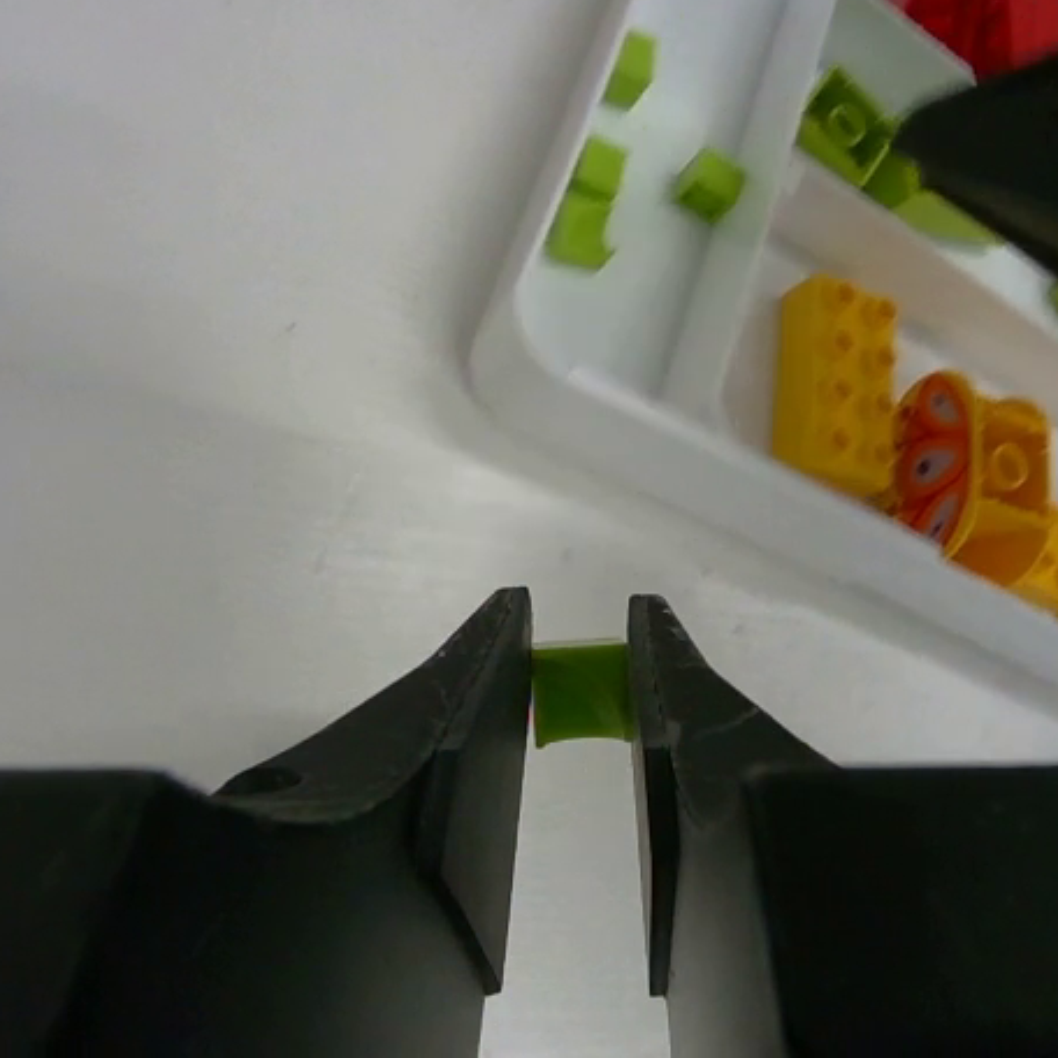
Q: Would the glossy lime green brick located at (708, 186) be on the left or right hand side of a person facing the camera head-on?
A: left
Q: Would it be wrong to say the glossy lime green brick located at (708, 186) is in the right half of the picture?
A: no
